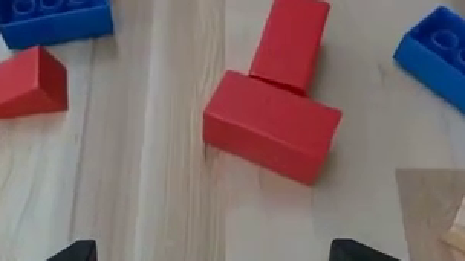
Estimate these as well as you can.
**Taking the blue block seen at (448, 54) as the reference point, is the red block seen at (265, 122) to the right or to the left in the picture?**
left

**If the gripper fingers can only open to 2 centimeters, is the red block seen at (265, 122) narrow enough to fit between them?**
No

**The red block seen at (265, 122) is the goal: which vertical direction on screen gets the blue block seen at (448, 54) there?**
down

